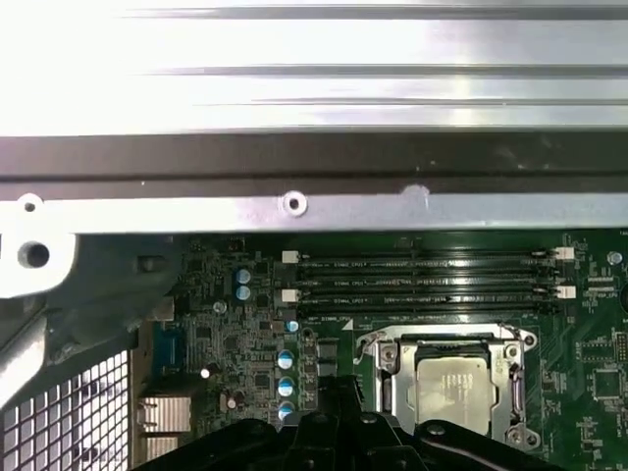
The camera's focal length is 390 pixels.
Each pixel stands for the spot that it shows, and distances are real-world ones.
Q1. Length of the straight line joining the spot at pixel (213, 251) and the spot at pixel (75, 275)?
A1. 14.5 centimeters

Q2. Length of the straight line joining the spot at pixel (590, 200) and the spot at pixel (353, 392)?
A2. 9.6 centimeters

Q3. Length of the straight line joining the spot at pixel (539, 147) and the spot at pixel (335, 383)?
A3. 11.1 centimeters

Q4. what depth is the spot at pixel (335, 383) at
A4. 15.0 centimeters

